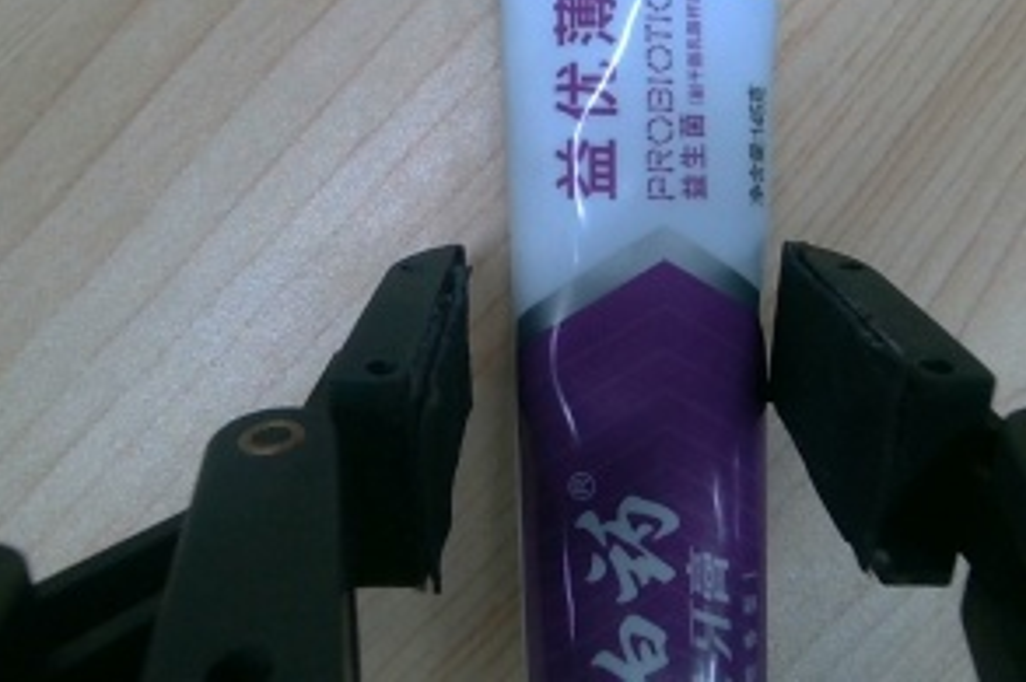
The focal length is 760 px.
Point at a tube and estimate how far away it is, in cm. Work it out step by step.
Position in the image: (642, 278)
Endpoints: (513, 262), (758, 262)
Size in the image = 758 - 513 = 245 px
Real size: about 3.2 cm
Distance = focal length * real size / size in the image = 760 * 3.2 / 245 = 9.9 cm
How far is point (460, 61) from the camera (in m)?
0.117
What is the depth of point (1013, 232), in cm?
12.0
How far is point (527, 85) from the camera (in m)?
0.103
